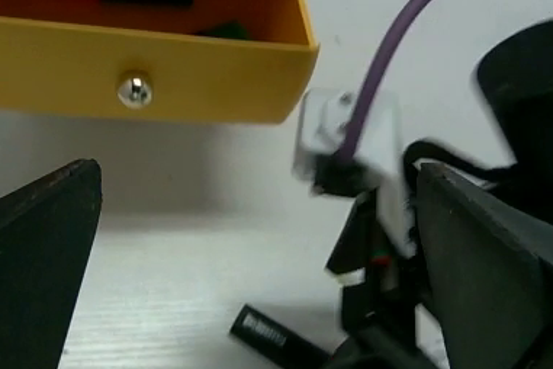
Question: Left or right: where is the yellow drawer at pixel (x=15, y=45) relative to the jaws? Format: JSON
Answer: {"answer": "left"}

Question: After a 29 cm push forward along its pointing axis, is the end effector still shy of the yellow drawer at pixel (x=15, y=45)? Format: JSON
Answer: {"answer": false}

